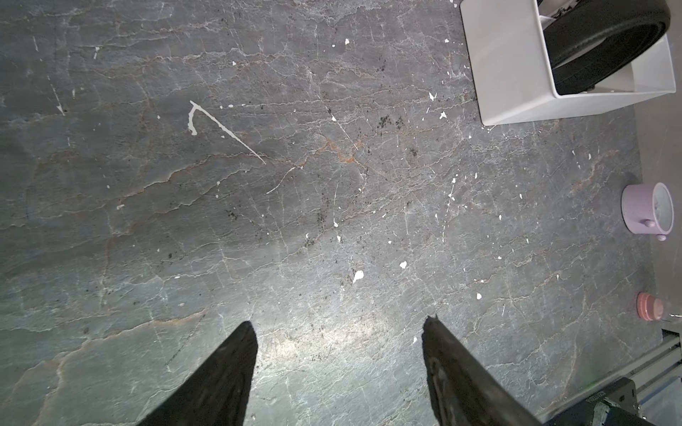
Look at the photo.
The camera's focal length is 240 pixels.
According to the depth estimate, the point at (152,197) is 7 inches from the camera.
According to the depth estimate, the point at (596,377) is 14 inches from the camera.
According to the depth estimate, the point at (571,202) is 14 inches from the camera.
